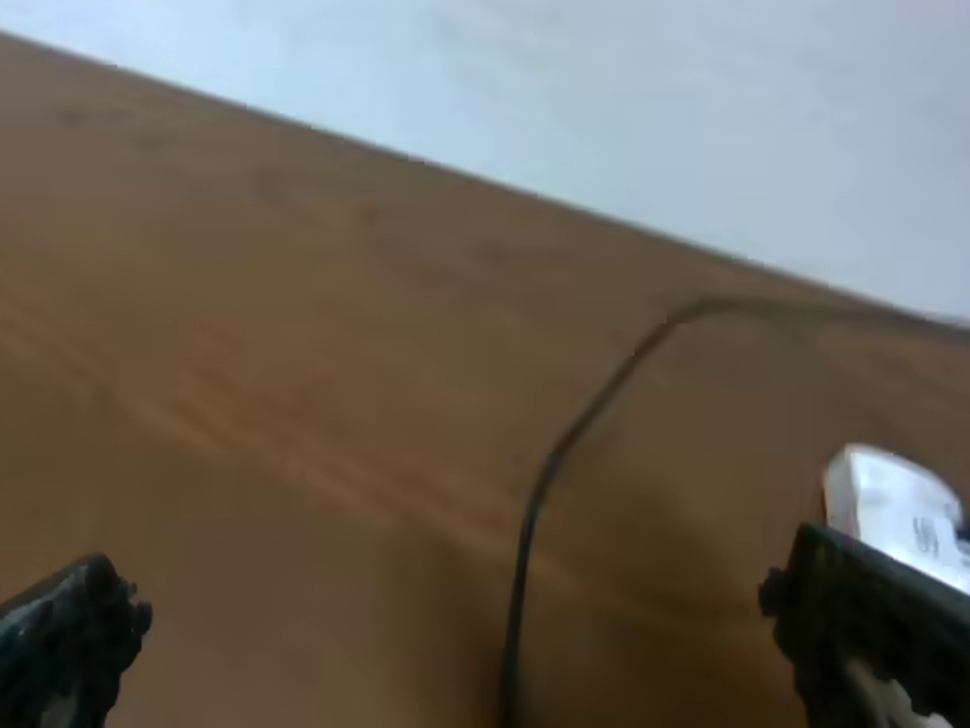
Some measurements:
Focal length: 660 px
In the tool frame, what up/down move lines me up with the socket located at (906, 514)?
4.6 inches down
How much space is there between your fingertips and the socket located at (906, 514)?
about 11.9 inches
